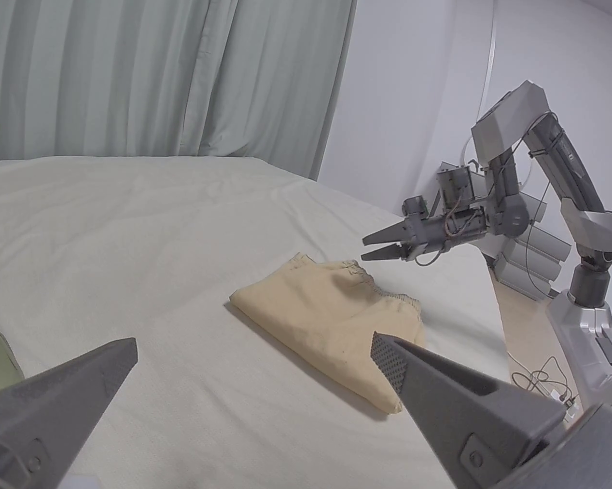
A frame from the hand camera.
Check: the spot at 162,405 nearer than 10 centimetres to camera? Answer: no
depth from camera for the spot at 455,329
Don't use digits. Answer: forty-seven centimetres
Nearer to camera: the spot at 418,32, or the spot at 276,2? Answer: the spot at 276,2
Estimate the distance from the camera to the spot at 93,145. Don't use digits. Answer: seventy-seven centimetres
